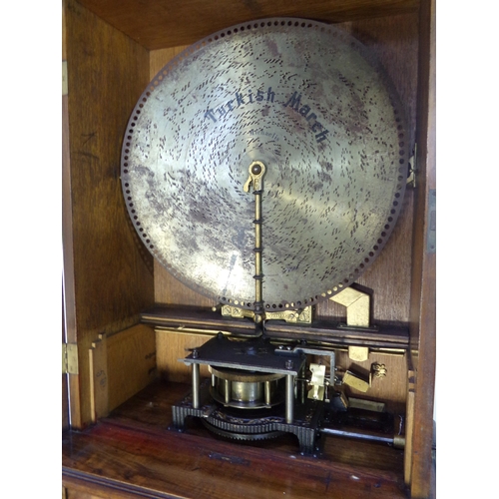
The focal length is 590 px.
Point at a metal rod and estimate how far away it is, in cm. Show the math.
Pixel: (257, 239)
Opposite edges: (255, 161), (259, 332)
Span in pixels = √((259 - 255)² + (332 - 161)²) = 171 px
True span ≈ 28.9 cm
Depth = focal length · true span / span in pixels = 590 · 28.9 / 171 = 99.7 cm
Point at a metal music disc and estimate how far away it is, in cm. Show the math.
Pixel: (297, 148)
Opposite edges: (168, 267), (367, 52)
Span in pixels = √((367 - 168)² + (267 - 52)²) = 293 px
True span ≈ 50.1 cm
Depth = focal length · true span / span in pixels = 590 · 50.1 / 293 = 100.9 cm
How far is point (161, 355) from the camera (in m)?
1.22
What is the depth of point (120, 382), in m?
1.10
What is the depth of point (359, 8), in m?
0.99
